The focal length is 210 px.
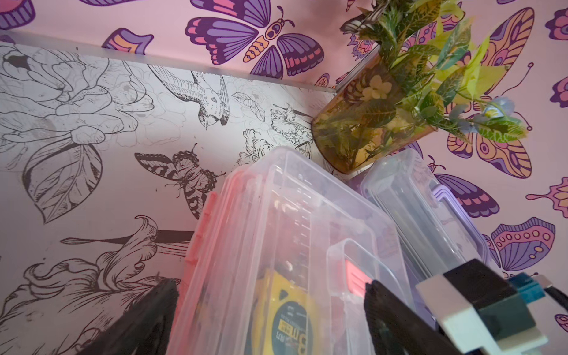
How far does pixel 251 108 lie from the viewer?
33.8 cm

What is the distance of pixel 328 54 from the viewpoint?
499 millimetres

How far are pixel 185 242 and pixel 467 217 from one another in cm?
40.3

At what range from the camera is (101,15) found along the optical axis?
213 millimetres

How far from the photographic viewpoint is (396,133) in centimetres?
35.2

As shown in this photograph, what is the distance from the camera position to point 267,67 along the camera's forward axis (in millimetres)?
429

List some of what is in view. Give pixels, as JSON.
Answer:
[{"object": "clear lid", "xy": [293, 217]}]

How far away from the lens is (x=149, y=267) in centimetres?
16.4

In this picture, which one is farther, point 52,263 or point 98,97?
point 98,97

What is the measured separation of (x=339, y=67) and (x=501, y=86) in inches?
14.22

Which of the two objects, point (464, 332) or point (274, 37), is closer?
point (464, 332)

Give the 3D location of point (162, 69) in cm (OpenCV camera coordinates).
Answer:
(-15.8, -13.3, 25.7)

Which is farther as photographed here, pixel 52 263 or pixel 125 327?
pixel 52 263

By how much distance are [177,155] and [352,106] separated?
0.298 meters

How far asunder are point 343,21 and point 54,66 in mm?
472

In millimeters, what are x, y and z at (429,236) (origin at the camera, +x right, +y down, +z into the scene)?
(194, 73, 288)

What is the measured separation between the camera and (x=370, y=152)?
397mm

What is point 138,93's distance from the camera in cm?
22.1
